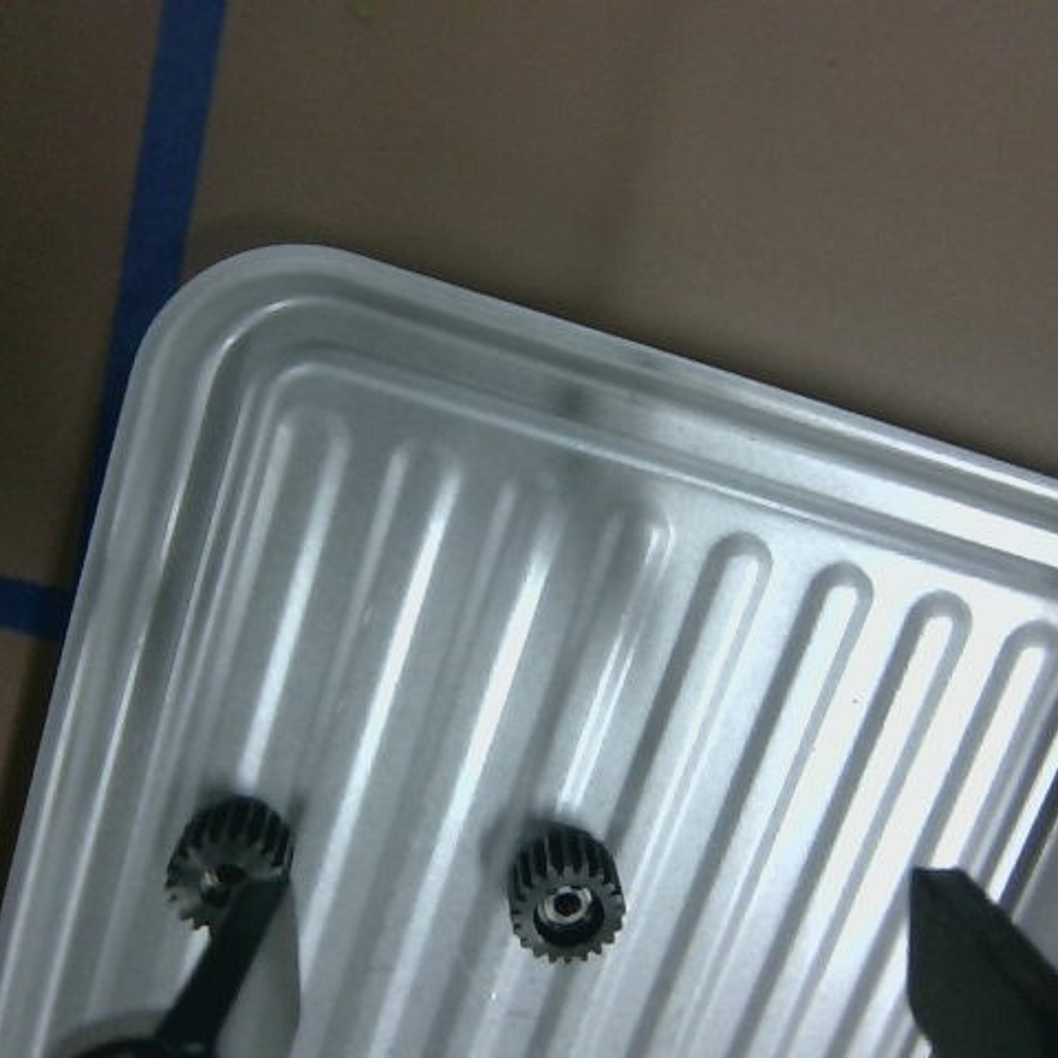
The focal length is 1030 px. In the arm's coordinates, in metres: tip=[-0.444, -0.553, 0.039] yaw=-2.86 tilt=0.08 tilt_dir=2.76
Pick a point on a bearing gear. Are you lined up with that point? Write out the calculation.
Bearing gear: at (567, 893)
Where the gripper would land: (569, 795)
Offset right in the image ~ -0.002 m
Offset up in the image ~ -0.016 m
Image right, in the arm's axes = (cos(yaw), sin(yaw)) = (cos(-2.86), sin(-2.86)) = (-0.961, -0.278)
Image up, in the arm's axes = (-sin(yaw), cos(yaw)) = (0.278, -0.961)
Move = offset right * image right + offset up * image up = -0.002 * (-0.961, -0.278) + (-0.016) * (0.278, -0.961) = (-0.003, 0.016) m
New position = tip + move = (-0.444, -0.553) + (-0.003, 0.016) = (-0.447, -0.537) m
Distance to move = sqrt((-0.003)**2 + 0.016**2) = 0.016 m
Lined up (within 0.02 m)? 0.016 < 0.02, so yes
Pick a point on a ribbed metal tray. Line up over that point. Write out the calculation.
Ribbed metal tray: at (455, 567)
Where the gripper would land: (569, 795)
Offset right in the image ~ -0.021 m
Offset up in the image ~ 0.047 m
Image right, in the arm's axes = (cos(yaw), sin(yaw)) = (cos(-2.86), sin(-2.86)) = (-0.961, -0.278)
Image up, in the arm's axes = (-sin(yaw), cos(yaw)) = (0.278, -0.961)
Move = offset right * image right + offset up * image up = -0.021 * (-0.961, -0.278) + 0.047 * (0.278, -0.961) = (0.033, -0.039) m
New position = tip + move = (-0.444, -0.553) + (0.033, -0.039) = (-0.411, -0.592) m
Distance to move = sqrt(0.033**2 + (-0.039)**2) = 0.051 m
Already lined up (within 0.02 m)? 0.051 >= 0.02, so no
